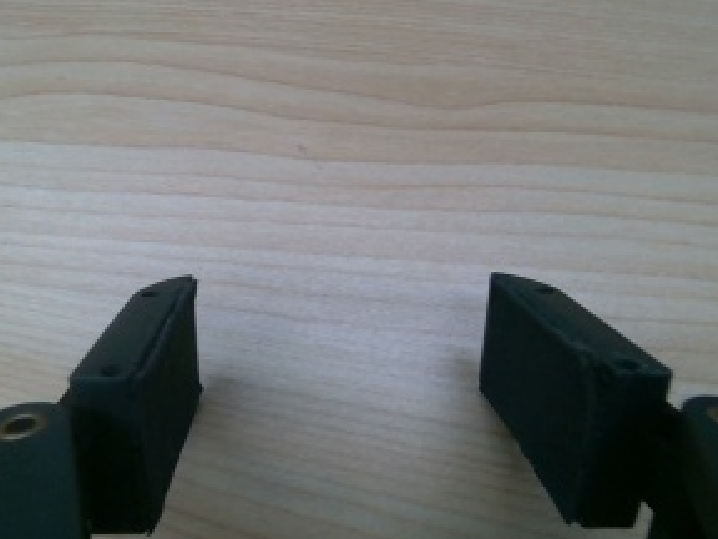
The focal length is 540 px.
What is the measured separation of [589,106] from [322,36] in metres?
0.079

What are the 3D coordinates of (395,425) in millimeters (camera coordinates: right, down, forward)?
(7, 31, 108)

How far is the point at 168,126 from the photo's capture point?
0.144 m

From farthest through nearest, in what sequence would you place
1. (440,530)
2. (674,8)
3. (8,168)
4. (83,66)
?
(674,8)
(83,66)
(8,168)
(440,530)

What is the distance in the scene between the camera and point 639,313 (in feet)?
0.411

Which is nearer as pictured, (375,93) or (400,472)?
(400,472)

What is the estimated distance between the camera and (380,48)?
16.4 cm

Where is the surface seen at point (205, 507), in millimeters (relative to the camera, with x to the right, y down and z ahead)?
(-29, 44, 97)

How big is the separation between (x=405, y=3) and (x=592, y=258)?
0.101m

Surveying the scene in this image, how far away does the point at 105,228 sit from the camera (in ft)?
0.415

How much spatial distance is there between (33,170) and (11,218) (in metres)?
0.015

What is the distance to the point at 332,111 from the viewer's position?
0.151m

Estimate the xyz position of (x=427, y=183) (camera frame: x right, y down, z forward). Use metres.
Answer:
(0.017, -0.022, 0.140)

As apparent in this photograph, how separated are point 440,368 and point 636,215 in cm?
6.5

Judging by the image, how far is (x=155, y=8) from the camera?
0.169 m

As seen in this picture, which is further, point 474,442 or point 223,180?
point 223,180

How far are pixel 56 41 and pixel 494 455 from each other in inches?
6.65

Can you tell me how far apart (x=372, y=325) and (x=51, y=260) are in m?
0.077

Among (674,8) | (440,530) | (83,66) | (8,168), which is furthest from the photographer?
(674,8)

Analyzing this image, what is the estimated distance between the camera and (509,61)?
0.165 m

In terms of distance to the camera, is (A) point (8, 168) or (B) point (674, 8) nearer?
(A) point (8, 168)

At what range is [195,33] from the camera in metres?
0.164

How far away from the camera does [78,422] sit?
61 mm
